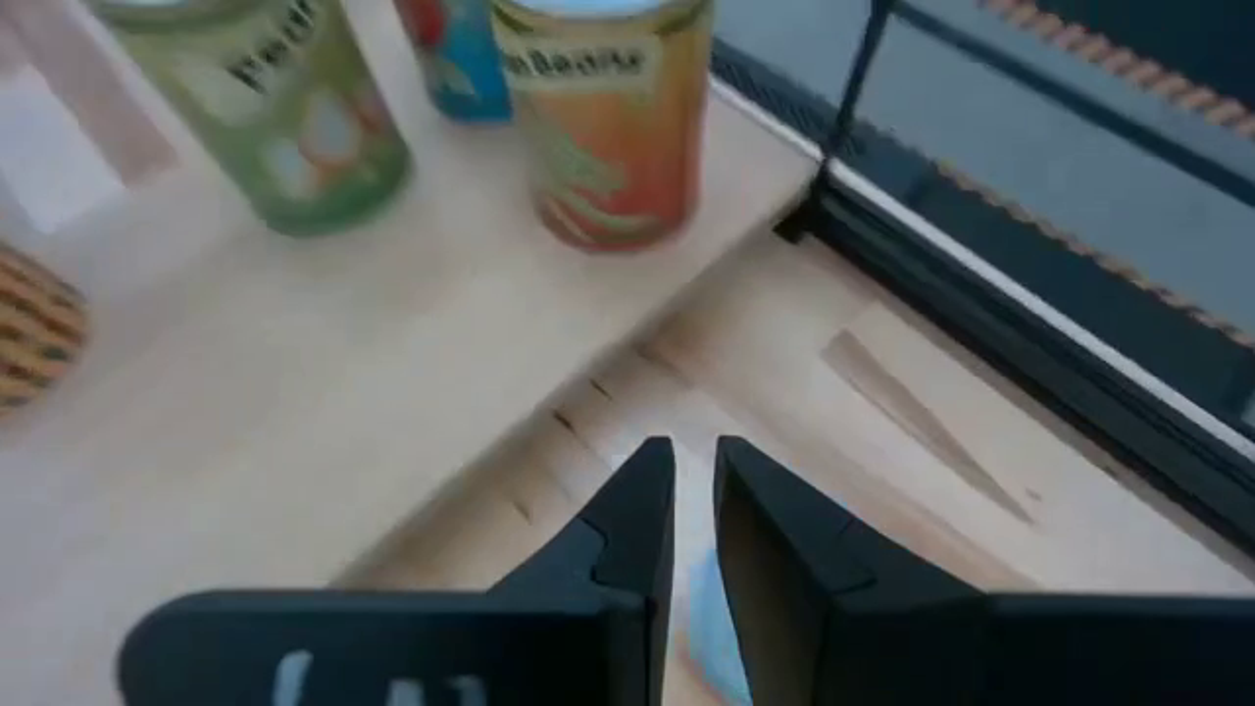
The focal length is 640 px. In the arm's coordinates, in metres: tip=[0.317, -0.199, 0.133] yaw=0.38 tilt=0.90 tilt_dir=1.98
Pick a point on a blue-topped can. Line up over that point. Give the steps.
Blue-topped can: pixel (473, 59)
Spot straight below the gripper: (682, 588)
Gap right in the image ≈ -0.076 m
Gap up in the image ≈ 0.189 m
Image right, in the arm's axes = (cos(yaw), sin(yaw)) = (cos(0.38), sin(0.38)) = (0.929, 0.371)
Image up, in the arm's axes = (-sin(yaw), cos(yaw)) = (-0.371, 0.929)
Move = gap right · image right + gap up · image up = -0.076 · (0.929, 0.371) + 0.189 · (-0.371, 0.929) = (-0.141, 0.147) m
New position = tip + move = (0.317, -0.199) + (-0.141, 0.147) = (0.176, -0.052) m
Distance to move = √((-0.141)² + 0.147²) = 0.204 m
Lined up already (within 0.02 m)? 0.204 ≥ 0.02, so no
